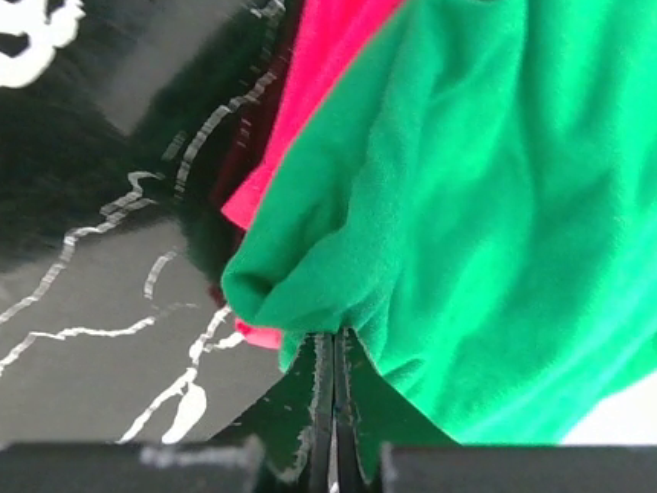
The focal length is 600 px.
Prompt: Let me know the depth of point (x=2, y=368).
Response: 16.2 cm.

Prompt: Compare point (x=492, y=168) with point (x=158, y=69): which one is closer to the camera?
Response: Point (x=158, y=69).

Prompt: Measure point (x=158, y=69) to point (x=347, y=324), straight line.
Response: 8.0 cm.

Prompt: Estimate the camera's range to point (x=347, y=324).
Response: 14.7 cm.

